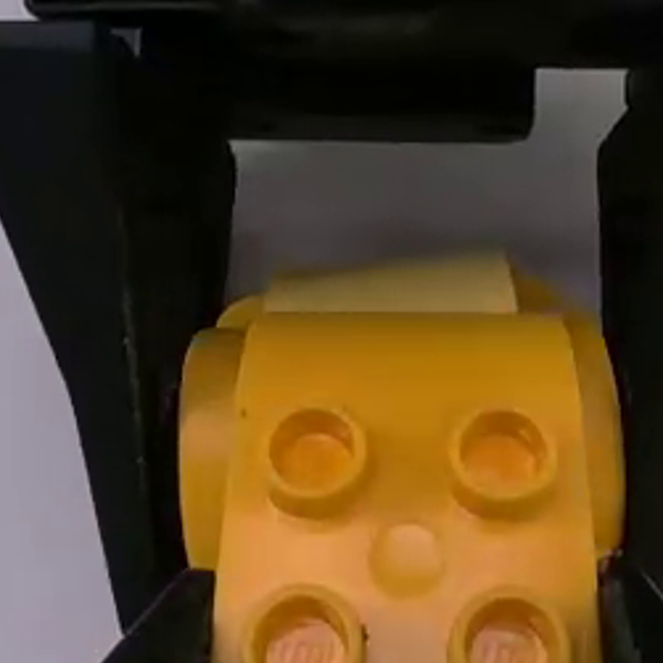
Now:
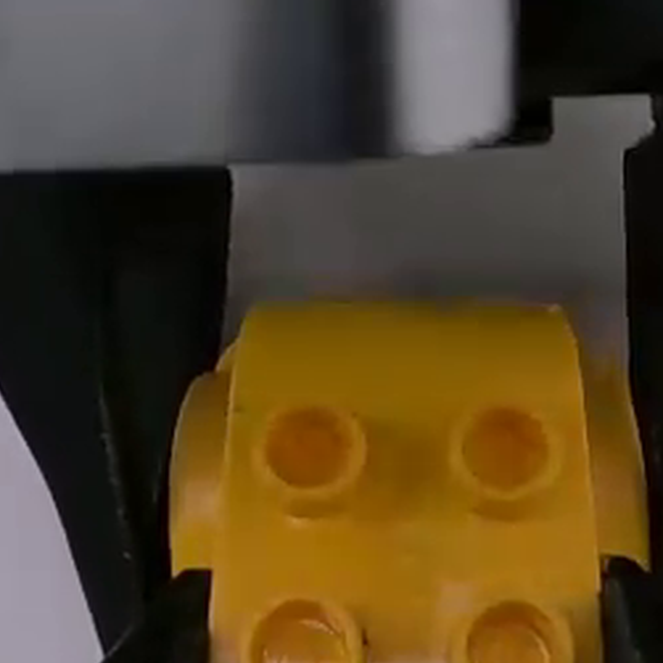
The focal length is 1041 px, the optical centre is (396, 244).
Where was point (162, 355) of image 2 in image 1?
moved
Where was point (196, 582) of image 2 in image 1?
on the gripper
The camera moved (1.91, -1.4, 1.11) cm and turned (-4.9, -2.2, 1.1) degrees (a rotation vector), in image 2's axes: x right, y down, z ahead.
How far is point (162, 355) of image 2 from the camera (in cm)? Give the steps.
In image 1: it moved, so can't triangulate
Estimated depth ≈ 12.2 cm
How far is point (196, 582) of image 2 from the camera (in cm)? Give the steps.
In image 1: it moves with the camera, so can't triangulate
Estimated depth ≈ 8.8 cm
